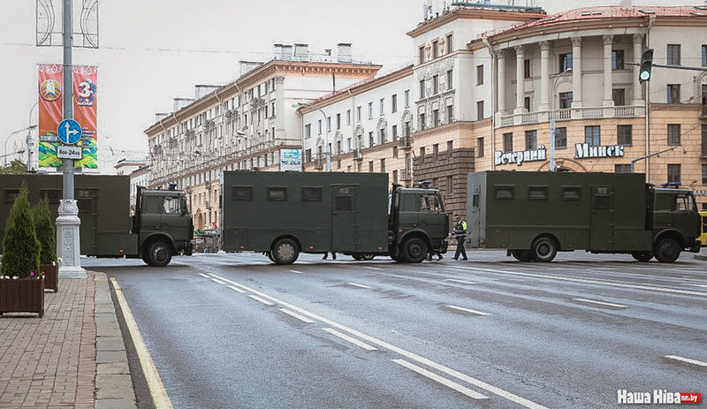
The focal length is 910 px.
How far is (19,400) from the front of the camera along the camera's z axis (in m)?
7.30

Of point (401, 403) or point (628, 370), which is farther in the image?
point (628, 370)

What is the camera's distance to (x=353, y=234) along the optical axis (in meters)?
31.8

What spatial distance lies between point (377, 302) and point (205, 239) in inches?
2504

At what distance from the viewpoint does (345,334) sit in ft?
40.1

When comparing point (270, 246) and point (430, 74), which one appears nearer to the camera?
point (270, 246)

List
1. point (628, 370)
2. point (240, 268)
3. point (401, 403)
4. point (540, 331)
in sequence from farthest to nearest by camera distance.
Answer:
point (240, 268)
point (540, 331)
point (628, 370)
point (401, 403)

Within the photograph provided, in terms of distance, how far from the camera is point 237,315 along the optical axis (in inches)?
580

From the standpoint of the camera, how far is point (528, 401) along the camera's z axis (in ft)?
25.0

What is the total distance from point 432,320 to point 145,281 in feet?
38.5

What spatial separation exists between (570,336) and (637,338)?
2.76 feet

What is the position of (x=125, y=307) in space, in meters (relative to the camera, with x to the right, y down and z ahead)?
(-4.08, 1.85, 16.25)

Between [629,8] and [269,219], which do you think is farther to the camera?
[629,8]

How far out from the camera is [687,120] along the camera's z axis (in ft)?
204

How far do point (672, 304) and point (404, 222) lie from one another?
16.9 metres

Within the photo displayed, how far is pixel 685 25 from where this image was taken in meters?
63.0

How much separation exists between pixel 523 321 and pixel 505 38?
54095 millimetres

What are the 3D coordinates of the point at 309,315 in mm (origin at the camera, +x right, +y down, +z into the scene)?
(-702, 1788, 14609)

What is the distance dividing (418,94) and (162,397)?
2639 inches

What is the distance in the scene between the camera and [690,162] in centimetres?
6178

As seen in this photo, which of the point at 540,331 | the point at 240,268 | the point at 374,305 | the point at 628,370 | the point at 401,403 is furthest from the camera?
the point at 240,268

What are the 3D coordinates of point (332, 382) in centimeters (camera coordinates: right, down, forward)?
(-20, 169, 866)

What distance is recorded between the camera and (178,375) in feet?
29.9
